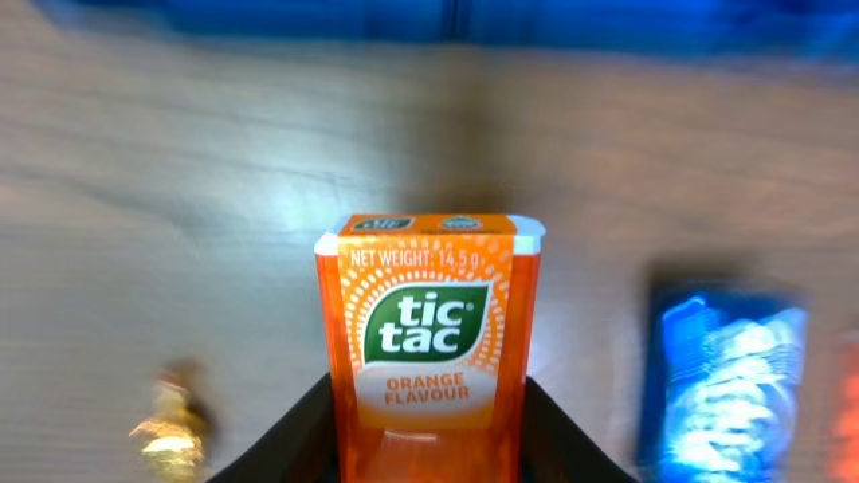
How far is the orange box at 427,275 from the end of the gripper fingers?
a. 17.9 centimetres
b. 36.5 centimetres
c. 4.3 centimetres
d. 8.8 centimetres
c

